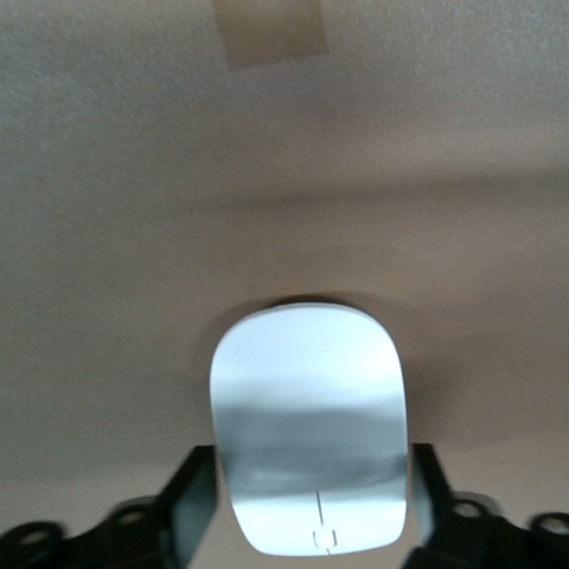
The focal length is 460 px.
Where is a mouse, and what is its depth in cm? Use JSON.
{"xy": [307, 384], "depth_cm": 14.0}
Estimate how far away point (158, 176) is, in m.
0.12
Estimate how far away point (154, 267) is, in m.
0.13
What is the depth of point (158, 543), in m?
0.10
